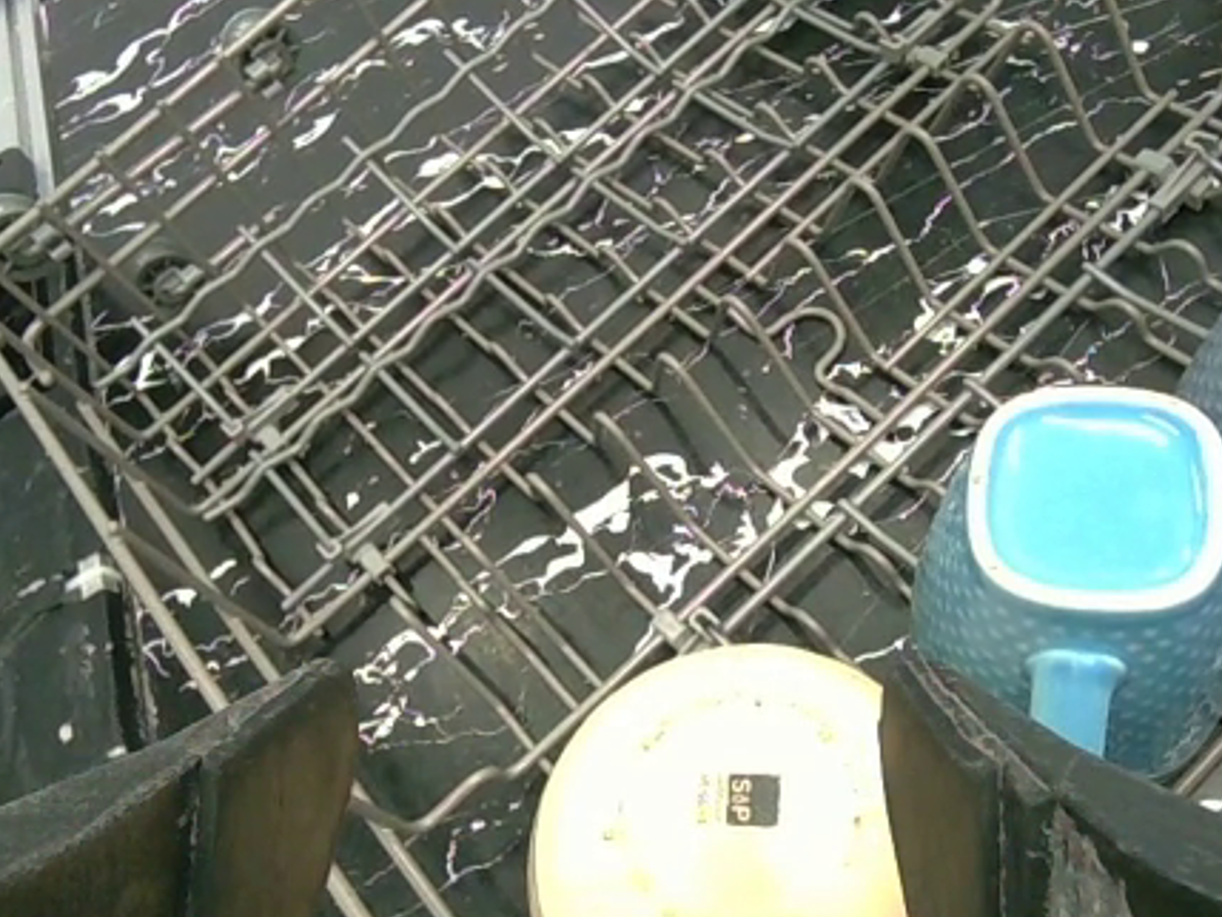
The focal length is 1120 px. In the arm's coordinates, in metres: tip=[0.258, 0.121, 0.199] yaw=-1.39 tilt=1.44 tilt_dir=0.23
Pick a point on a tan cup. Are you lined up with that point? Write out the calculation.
Tan cup: at (719, 912)
Where the gripper would land if it went straight down: (750, 850)
Error right in the image ≈ -0.006 m
Error up in the image ≈ -0.011 m
Image right, in the arm's axes = (cos(yaw), sin(yaw)) = (cos(-1.39), sin(-1.39)) = (0.180, -0.984)
Image up, in the arm's axes = (-sin(yaw), cos(yaw)) = (0.984, 0.180)
Move = error right × image right + error up × image up = -0.006 × (0.180, -0.984) + (-0.011) × (0.984, 0.180) = (-0.012, 0.004) m
New position = tip + move = (0.258, 0.121) + (-0.012, 0.004) = (0.246, 0.125) m
Distance to move = √((-0.012)² + 0.004²) = 0.013 m
Lined up (within 0.02 m)? 0.013 < 0.02, so yes
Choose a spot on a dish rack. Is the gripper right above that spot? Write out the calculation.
Dish rack: at (542, 317)
Where the gripper would land if it went straight down: (750, 850)
Error right in the image ≈ -0.090 m
Error up in the image ≈ 0.240 m
Image right, in the arm's axes = (cos(yaw), sin(yaw)) = (cos(-1.39), sin(-1.39)) = (0.180, -0.984)
Image up, in the arm's axes = (-sin(yaw), cos(yaw)) = (0.984, 0.180)
Move = error right × image right + error up × image up = -0.090 × (0.180, -0.984) + 0.240 × (0.984, 0.180) = (0.220, 0.132) m
New position = tip + move = (0.258, 0.121) + (0.220, 0.132) = (0.478, 0.253) m
Distance to move = √(0.220² + 0.132²) = 0.257 m
Lined up (within 0.02 m)? 0.257 ≥ 0.02, so no
